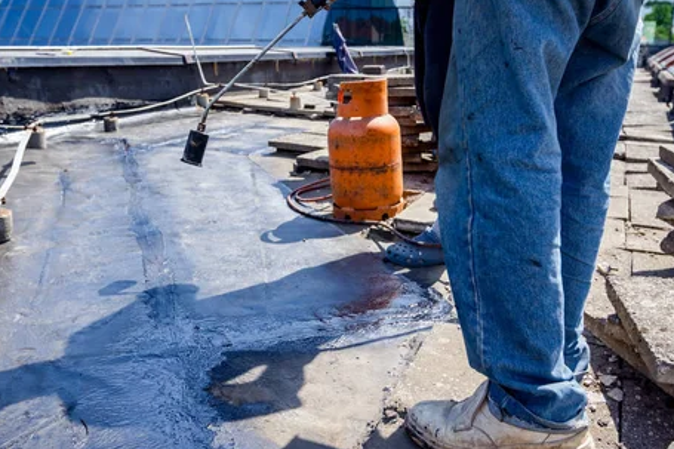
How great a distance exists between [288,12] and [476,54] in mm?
16011

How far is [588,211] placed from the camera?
4.97ft

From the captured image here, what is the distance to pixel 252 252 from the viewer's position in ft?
10.1

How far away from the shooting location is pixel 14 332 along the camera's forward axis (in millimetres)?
2233

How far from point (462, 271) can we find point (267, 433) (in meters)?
0.68

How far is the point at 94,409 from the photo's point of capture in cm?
176

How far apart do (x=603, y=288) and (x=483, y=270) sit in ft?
4.28

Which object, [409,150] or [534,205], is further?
[409,150]

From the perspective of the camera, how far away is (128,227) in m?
3.44

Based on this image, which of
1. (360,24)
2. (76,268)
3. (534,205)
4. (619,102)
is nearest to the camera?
(534,205)

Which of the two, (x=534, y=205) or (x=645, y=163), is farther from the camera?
(x=645, y=163)

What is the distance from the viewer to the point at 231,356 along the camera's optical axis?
205 cm

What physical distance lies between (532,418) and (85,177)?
409 cm

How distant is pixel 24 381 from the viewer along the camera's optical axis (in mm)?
1906

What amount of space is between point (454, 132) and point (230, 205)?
271 centimetres

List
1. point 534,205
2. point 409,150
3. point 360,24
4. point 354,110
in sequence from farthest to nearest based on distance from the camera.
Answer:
1. point 360,24
2. point 409,150
3. point 354,110
4. point 534,205

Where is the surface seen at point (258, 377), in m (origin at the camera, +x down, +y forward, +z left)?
(0.46, 1.93, 0.24)

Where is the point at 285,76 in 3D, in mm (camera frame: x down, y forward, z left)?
(-2574, 10978, 900)

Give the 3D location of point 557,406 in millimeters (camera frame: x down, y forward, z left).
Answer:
(386, 1354, -468)

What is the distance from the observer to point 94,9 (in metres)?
19.1

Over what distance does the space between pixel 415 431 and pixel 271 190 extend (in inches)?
116

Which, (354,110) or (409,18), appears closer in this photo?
(354,110)

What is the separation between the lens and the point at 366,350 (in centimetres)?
208
